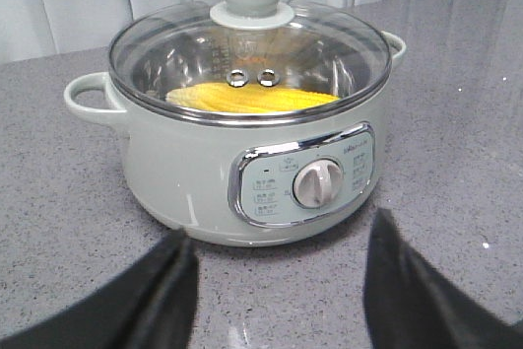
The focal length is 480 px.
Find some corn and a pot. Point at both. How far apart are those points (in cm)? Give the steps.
Corn: at (210, 97), depth ≈ 44.6 cm
Pot: at (261, 169), depth ≈ 33.3 cm
Gap in the image plane ≈ 8.4 cm
Depth gap = 44.6 - 33.3 = 11.3 cm
Distance = sqrt(gap in the image plane^2 + depth gap^2) = sqrt(8.4^2 + 11.3^2) = 14.1 cm
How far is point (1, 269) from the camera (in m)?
0.39
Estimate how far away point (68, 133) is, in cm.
54.8
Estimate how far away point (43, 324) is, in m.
0.07
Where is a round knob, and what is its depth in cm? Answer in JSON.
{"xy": [317, 182], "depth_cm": 34.5}
